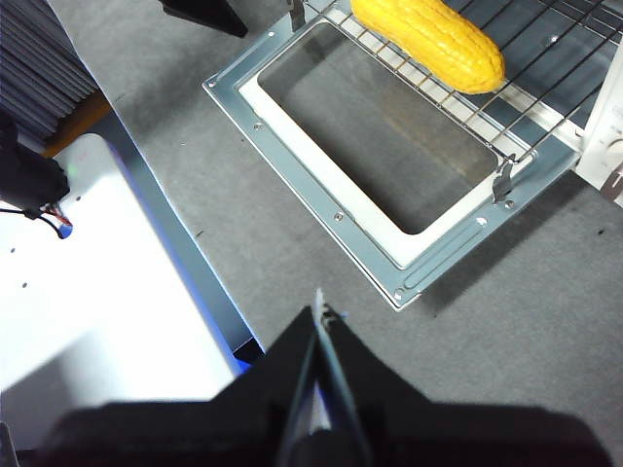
Calculate the distance from pixel 137,275 to pixel 306,318. In cm, please. No need to be exact. Leave out the unit. 35
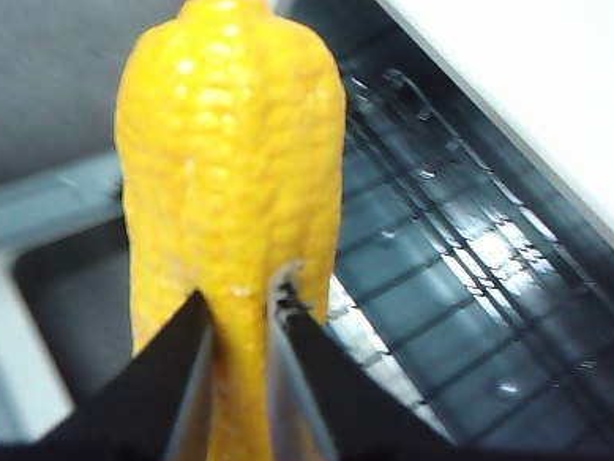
Calculate the distance from pixel 587,176 to pixel 325,21. In cm, please. No need to be exact. Leave out the unit. 17
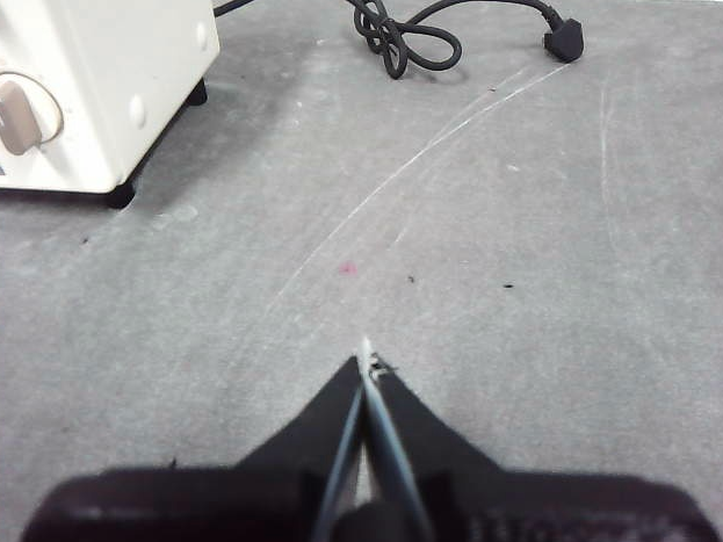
Calculate the distance from pixel 374,123 to pixel 599,344. In cm, please. No need to be exact. Leave out the unit. 24
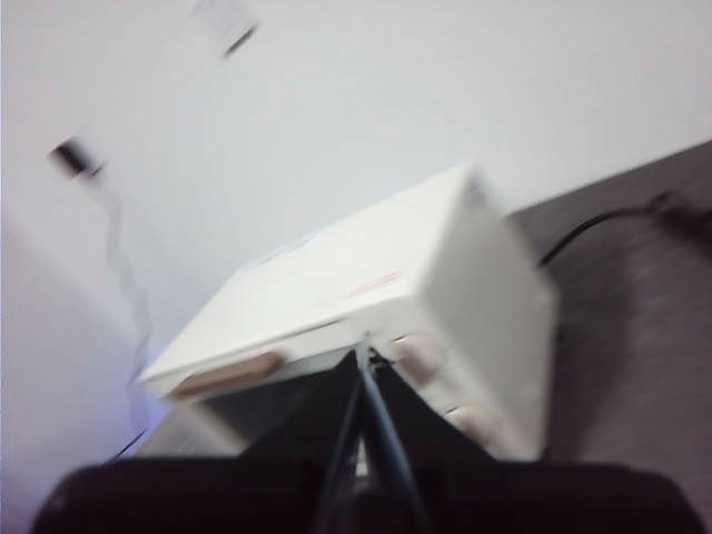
Calculate the distance from pixel 164,266 to pixel 384,66. In cm, please. No need to be exact. Leave out the unit. 68
